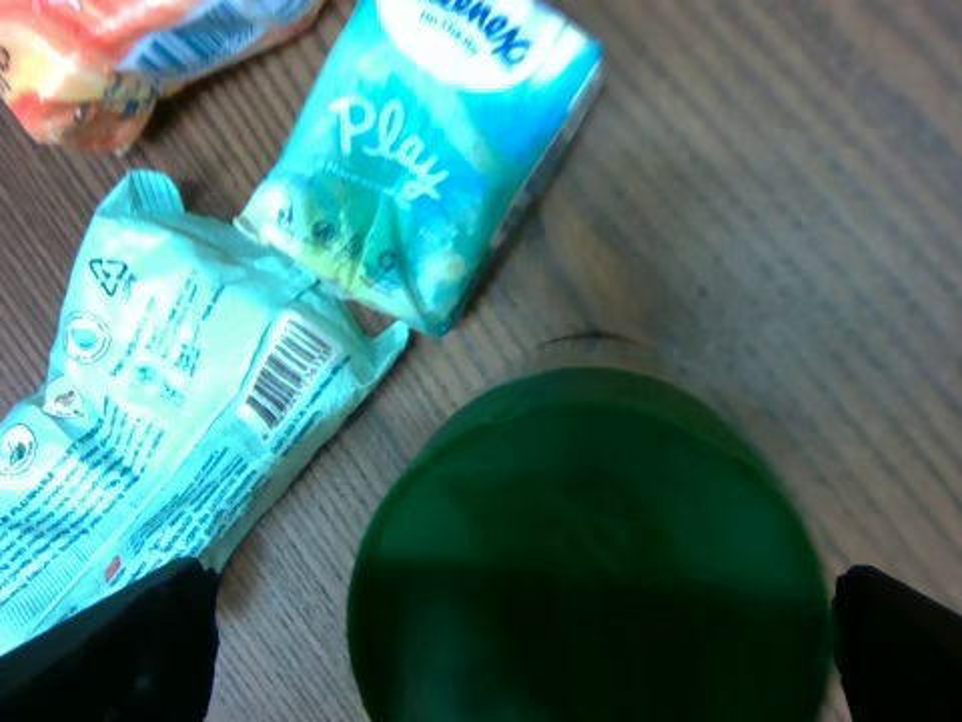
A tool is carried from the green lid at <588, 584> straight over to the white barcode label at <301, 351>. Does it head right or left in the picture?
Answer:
left
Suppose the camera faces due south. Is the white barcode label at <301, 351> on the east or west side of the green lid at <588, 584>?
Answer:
east
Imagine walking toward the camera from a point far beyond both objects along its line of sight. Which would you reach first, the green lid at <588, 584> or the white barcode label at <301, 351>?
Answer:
the white barcode label
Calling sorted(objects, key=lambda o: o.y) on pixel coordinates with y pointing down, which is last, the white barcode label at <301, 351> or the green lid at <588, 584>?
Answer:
the green lid
